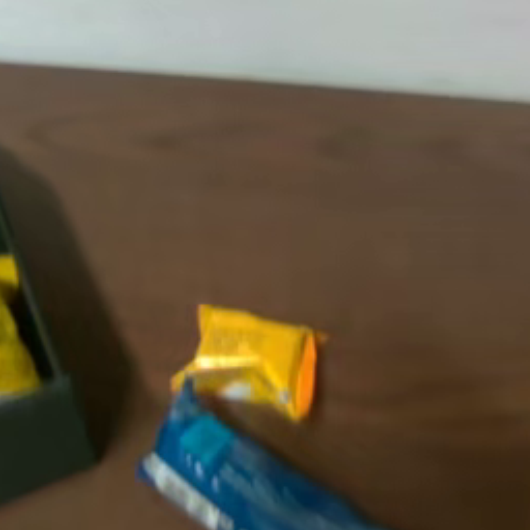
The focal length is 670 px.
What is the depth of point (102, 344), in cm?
39.2
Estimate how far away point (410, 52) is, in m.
0.568
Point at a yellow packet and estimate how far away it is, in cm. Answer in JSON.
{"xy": [253, 365], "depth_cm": 34.5}
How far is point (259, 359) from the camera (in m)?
0.345
